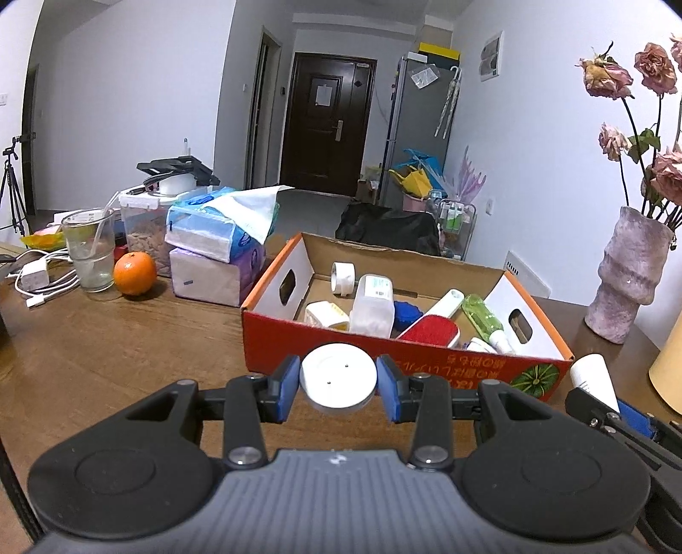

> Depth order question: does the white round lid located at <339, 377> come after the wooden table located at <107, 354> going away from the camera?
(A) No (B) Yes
A
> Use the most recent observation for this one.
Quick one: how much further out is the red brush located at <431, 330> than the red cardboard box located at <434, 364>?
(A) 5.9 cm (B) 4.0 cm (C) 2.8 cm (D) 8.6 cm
D
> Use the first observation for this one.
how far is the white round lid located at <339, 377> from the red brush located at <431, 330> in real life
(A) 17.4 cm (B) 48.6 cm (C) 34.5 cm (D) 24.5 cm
D
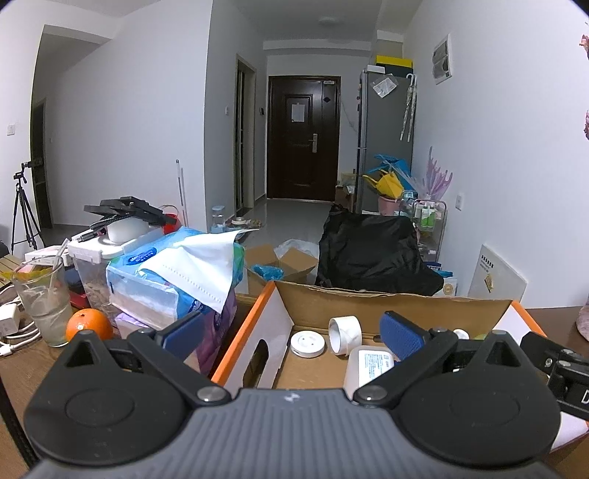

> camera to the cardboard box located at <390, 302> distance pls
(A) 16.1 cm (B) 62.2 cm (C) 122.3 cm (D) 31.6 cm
D
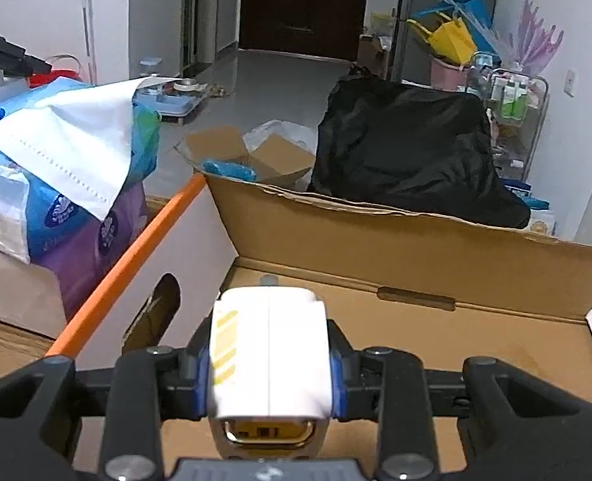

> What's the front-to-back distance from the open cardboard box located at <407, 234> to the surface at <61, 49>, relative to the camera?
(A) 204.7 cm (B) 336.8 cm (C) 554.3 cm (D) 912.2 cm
A
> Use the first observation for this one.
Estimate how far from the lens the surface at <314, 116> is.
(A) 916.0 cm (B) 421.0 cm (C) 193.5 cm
B
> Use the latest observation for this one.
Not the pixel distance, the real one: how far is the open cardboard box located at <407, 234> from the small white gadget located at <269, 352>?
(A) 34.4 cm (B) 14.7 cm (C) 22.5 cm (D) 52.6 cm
C
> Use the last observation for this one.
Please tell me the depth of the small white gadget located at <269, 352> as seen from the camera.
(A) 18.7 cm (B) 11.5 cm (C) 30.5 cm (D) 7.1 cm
B
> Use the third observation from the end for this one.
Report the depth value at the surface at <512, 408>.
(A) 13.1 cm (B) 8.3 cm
B
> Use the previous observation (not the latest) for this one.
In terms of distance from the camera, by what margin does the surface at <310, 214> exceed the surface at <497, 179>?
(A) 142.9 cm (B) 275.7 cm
B
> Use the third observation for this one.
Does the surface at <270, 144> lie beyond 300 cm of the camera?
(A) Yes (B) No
B
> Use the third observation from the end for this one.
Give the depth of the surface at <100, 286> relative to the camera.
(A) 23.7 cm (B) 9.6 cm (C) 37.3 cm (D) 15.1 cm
C
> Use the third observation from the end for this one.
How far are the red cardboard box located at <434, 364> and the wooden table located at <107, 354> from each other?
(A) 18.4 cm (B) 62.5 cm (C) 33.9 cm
C
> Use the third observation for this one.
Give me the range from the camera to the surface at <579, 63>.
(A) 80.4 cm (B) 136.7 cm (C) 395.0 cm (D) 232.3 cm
B
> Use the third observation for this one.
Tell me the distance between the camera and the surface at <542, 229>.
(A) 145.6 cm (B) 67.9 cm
A
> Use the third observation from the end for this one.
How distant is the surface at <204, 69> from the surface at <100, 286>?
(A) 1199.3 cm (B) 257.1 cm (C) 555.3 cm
B
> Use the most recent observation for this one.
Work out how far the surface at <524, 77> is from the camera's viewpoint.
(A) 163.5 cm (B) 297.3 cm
A
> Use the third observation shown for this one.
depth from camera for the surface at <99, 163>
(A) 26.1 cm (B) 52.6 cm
A
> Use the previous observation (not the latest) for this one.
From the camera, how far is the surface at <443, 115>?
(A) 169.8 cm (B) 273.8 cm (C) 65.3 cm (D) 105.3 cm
A
